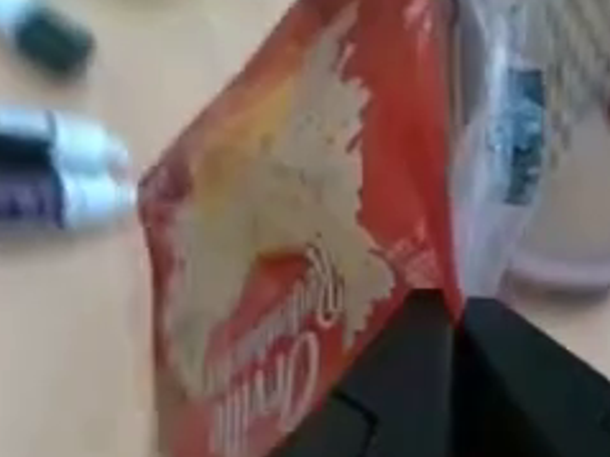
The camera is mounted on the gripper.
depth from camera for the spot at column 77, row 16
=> 32.0 cm
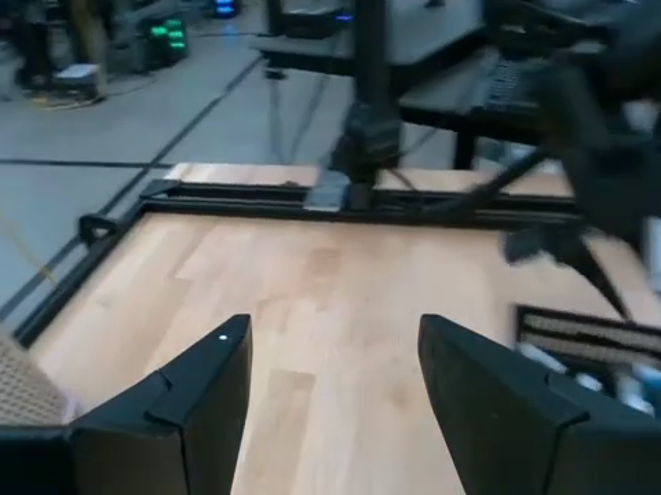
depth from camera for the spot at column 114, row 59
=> 436.7 cm
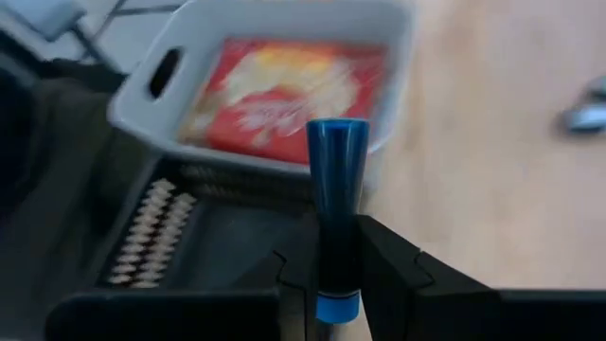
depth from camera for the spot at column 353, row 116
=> 21.2 cm
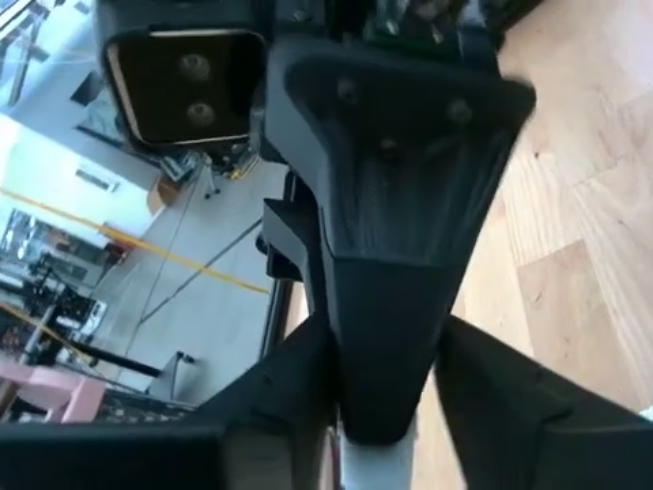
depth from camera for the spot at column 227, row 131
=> 15.7 cm
